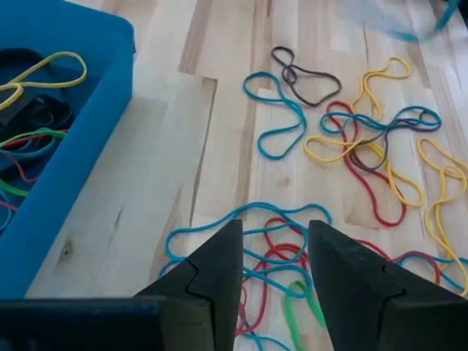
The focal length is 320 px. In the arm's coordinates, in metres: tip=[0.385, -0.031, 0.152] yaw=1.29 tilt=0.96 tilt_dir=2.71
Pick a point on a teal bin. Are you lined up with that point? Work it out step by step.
Teal bin: at (47, 25)
Where the gripper would land if it went straight down: (222, 315)
Gap right in the picture ≈ -0.172 m
Gap up in the picture ≈ 0.216 m
Picture right, in the arm's axes = (cos(yaw), sin(yaw)) = (cos(1.29), sin(1.29)) = (0.277, 0.961)
Picture up, in the arm's axes = (-sin(yaw), cos(yaw)) = (-0.961, 0.277)
Move = gap right × picture right + gap up × picture up = -0.172 × (0.277, 0.961) + 0.216 × (-0.961, 0.277) = (-0.255, -0.105) m
Target = tip + move = (0.385, -0.031) + (-0.255, -0.105) = (0.130, -0.136) m
Length of the move = √((-0.255)² + (-0.105)²) = 0.276 m
Lined up (within 0.02 m)? 0.276 ≥ 0.02, so no
